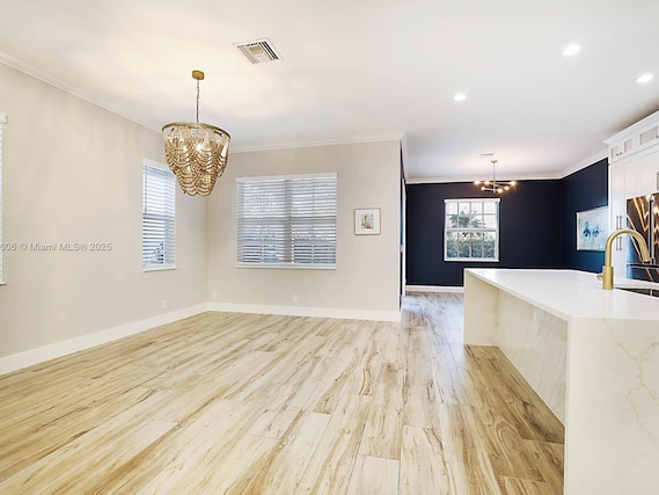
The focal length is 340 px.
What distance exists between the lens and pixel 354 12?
2446 millimetres

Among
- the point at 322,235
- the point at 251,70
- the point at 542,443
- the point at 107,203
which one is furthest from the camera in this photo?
the point at 322,235

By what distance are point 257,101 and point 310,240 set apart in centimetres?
226

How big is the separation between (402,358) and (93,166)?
397cm

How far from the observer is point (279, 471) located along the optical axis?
169cm

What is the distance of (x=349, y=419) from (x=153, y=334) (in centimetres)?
313

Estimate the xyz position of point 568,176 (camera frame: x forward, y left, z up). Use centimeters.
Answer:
(753, -531, 157)

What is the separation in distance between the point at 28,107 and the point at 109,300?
2.11 m

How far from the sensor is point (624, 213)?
4.55 m

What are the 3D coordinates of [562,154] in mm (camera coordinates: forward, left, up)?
(6217, -4277, 1699)

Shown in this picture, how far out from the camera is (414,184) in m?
8.77

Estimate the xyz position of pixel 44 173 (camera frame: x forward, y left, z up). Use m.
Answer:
(3.36, 2.77, 0.72)

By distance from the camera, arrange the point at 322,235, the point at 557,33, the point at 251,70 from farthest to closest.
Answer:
the point at 322,235 > the point at 251,70 > the point at 557,33

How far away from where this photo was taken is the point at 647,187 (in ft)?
13.5

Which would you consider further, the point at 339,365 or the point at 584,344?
the point at 339,365

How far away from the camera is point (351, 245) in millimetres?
5281

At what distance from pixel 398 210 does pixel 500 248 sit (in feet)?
14.7

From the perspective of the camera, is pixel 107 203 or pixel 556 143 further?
pixel 556 143

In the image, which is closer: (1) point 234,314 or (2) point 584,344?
(2) point 584,344

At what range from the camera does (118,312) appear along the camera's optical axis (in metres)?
4.14

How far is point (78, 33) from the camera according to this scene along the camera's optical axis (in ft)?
8.95

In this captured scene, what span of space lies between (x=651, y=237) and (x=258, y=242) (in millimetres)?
5257

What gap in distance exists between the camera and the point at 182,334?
4292mm
